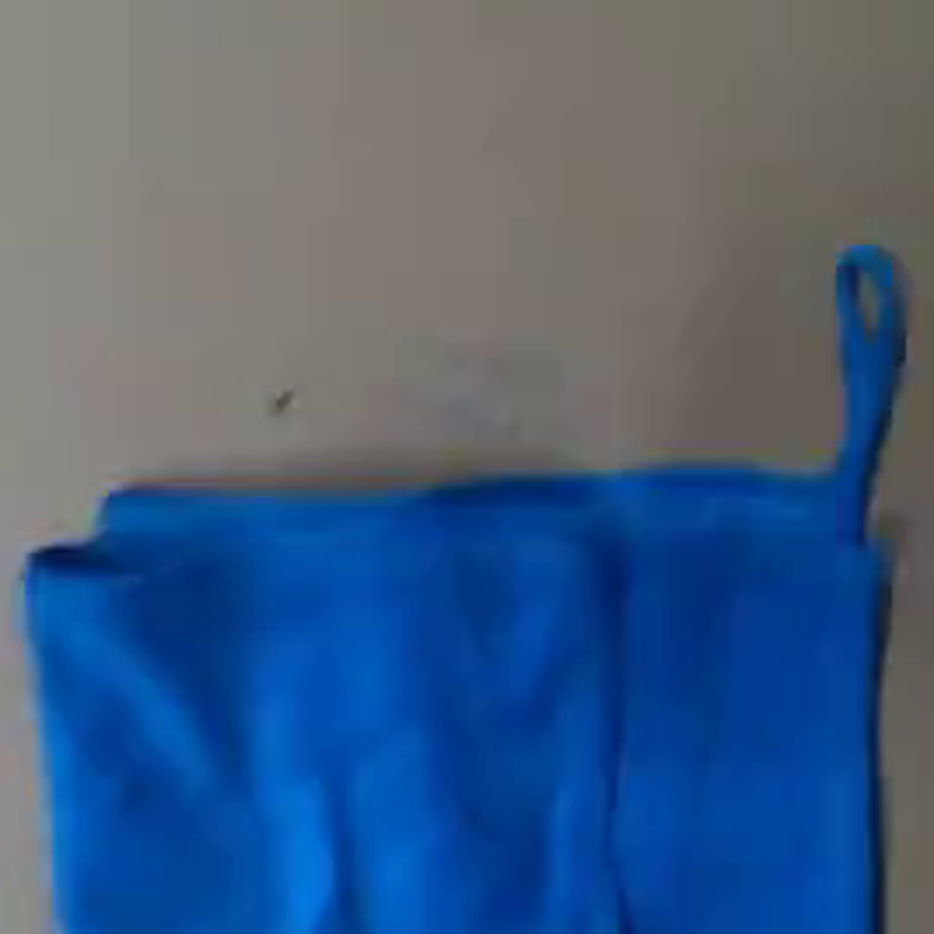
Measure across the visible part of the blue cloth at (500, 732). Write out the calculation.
Physical size ≈ 17.0 cm
Endpoints: (47, 773), (873, 699)
Size in the image = √((873 − 47)² + (773 − 699)²) = 829 px
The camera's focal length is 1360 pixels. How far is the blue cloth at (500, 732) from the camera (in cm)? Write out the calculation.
Distance from the camera = focal length × physical size / size in the image = 1360 × 17.0 / 829 = 27.9 cm
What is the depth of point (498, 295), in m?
0.270
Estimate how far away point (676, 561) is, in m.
0.272
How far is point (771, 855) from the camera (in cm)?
28.3
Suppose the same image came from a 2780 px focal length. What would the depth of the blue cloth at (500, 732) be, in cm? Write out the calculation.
Distance from the camera = focal length × physical size / size in the image = 2780 × 17.0 / 829 = 57.0 cm
